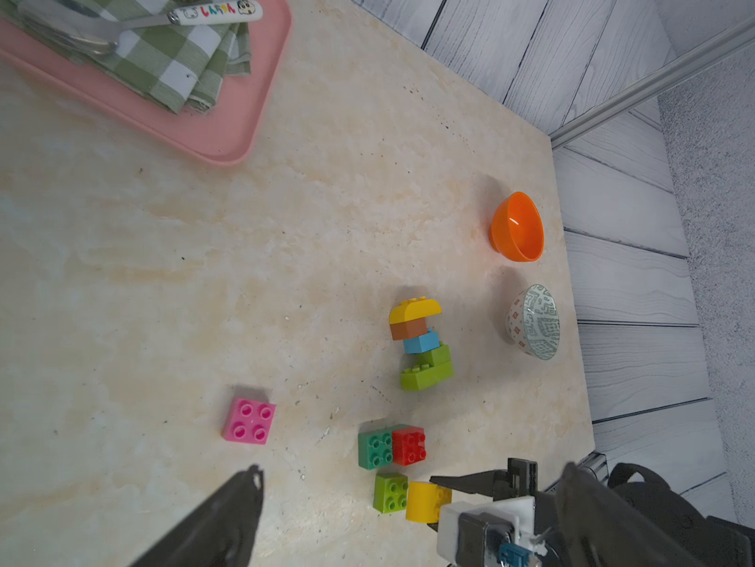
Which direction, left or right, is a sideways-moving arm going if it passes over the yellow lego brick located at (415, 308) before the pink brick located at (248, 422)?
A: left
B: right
A: left
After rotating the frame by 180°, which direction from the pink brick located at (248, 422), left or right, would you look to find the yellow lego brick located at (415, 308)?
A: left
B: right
A: left
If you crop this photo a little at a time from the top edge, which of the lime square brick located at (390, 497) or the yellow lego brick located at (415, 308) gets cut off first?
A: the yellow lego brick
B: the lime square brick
A: the yellow lego brick
